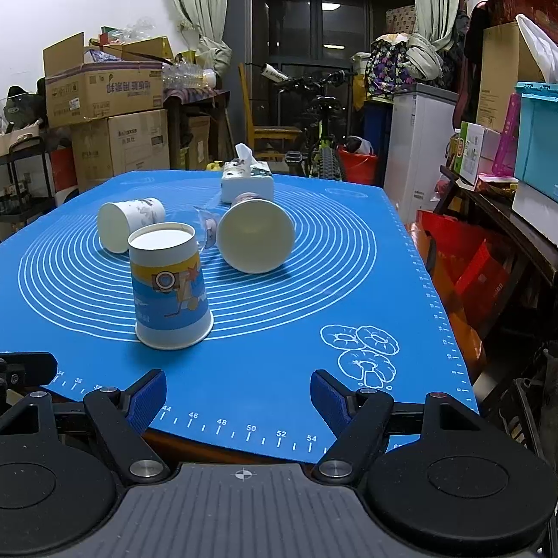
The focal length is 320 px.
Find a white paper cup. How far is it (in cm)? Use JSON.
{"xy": [174, 316], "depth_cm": 24.1}
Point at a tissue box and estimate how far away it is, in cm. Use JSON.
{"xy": [235, 181], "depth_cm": 52.3}
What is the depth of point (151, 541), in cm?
3.8
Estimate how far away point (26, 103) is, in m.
0.92
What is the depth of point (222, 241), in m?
0.33
